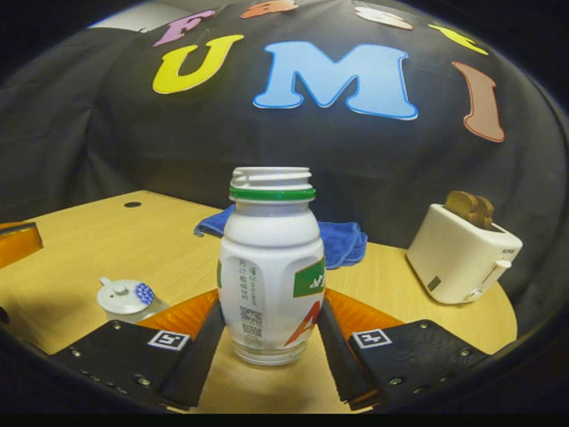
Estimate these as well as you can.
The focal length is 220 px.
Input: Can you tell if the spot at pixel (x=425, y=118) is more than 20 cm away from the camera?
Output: Yes.
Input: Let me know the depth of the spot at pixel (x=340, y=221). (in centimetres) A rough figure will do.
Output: Estimated at 50 cm.
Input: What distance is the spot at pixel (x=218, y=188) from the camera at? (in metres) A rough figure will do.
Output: 0.57 m, roughly.
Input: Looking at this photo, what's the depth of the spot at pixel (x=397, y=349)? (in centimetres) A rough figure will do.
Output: I'd estimate 6 cm.
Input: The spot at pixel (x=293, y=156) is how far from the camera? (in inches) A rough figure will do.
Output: Looks like 19 in.
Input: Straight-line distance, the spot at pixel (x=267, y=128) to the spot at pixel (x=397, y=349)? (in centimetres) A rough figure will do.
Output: Looks like 51 cm.
